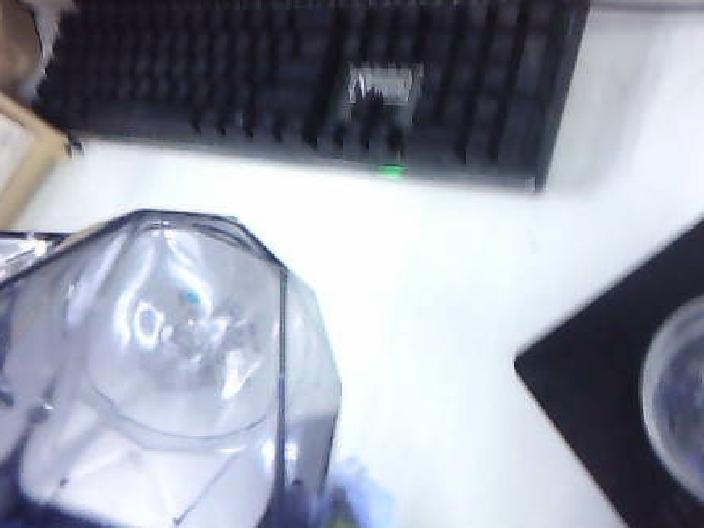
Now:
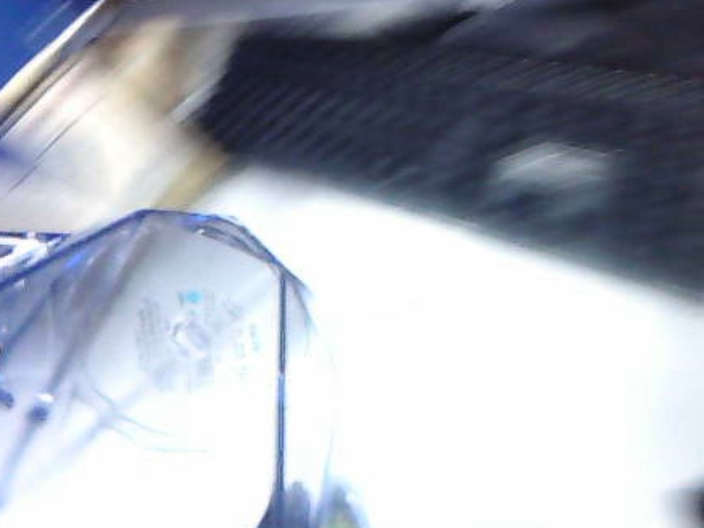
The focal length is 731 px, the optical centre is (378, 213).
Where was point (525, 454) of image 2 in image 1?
[385, 347]
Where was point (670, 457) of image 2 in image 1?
[505, 323]
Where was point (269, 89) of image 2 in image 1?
[105, 51]
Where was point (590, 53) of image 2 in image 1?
out of view
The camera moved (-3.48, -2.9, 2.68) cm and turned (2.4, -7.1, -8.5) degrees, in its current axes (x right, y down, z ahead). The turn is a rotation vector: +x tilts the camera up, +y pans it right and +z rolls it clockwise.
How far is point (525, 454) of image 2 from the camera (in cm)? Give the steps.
Match in image 1: (385, 347)
Lens distortion: small
With the camera's turn undone = (385, 347) rotated by (-2.4, 7.1, 8.5) degrees = (454, 386)
Disparity in x = 454 - 525 = -71 px
Pixels from centre = 454 - 378 = 76 px
Depth = (focal length * move right - pixels from centre * move ahead) / disparity = (731 * (-3.48) - 76 * 2.68) / (-71) = (-2543.88 - 203.68) / (-71) = -2747.56 / (-71) = 38.7 cm
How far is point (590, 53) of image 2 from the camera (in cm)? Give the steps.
Match in image 1: out of view, so can't triangulate
Estimated depth: about 42.6 cm
